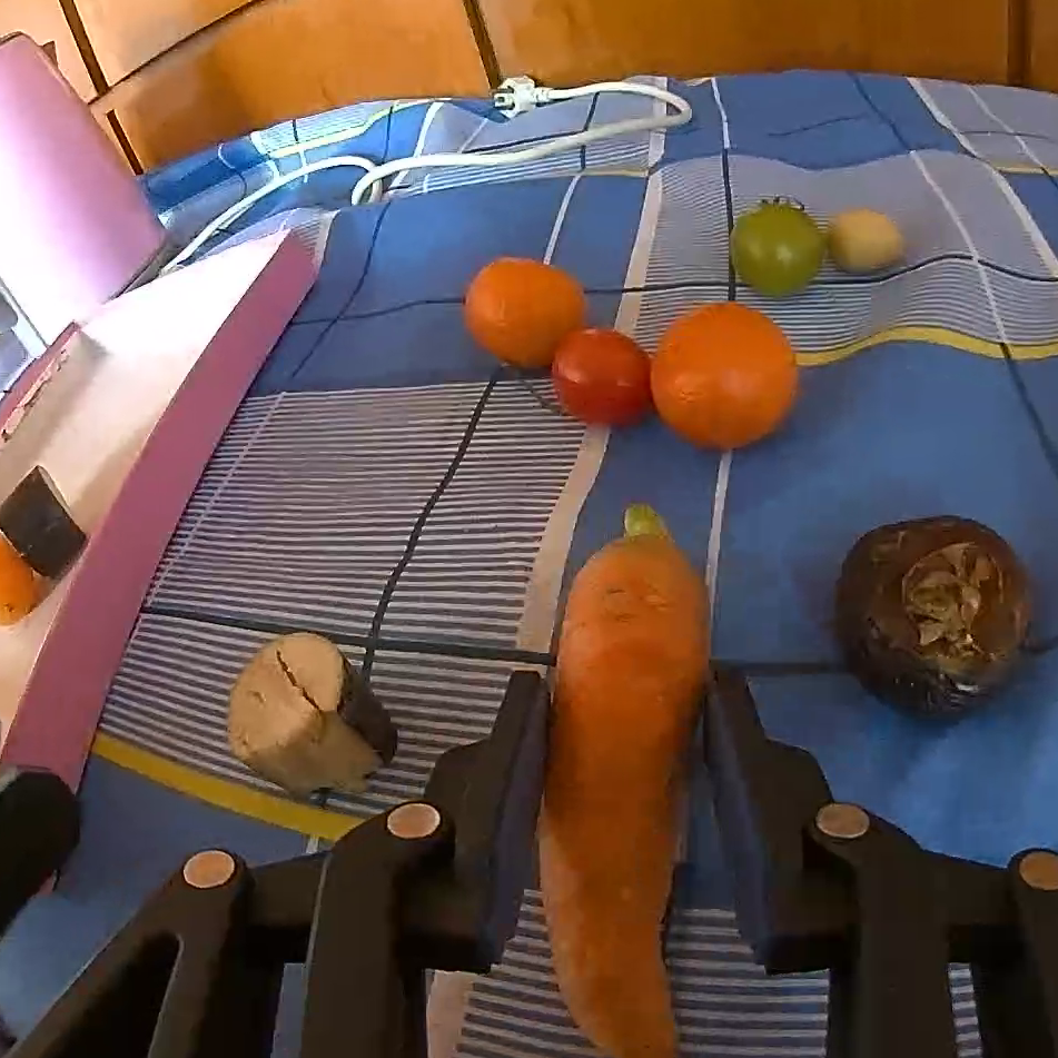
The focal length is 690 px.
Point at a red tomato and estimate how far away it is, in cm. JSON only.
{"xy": [599, 371], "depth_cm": 18.7}
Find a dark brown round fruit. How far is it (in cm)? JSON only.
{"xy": [932, 596], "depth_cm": 11.8}
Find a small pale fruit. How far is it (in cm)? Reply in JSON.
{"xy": [864, 240], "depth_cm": 22.2}
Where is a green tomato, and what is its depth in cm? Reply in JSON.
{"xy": [779, 245], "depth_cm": 21.7}
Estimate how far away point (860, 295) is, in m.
0.222
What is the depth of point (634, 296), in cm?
24.5
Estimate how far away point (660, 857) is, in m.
0.106
